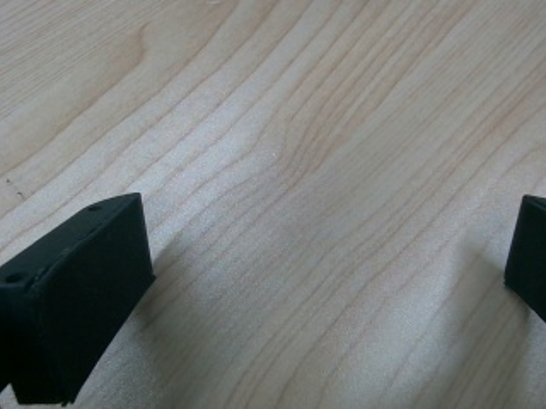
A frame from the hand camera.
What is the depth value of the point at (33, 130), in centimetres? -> 12.1 cm.
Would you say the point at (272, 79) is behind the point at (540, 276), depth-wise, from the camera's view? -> Yes.
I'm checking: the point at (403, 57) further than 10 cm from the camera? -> Yes.
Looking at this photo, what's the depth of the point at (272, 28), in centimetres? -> 13.3 cm.
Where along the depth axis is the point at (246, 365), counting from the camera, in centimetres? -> 8.8 cm.
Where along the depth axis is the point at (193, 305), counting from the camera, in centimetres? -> 9.5 cm.
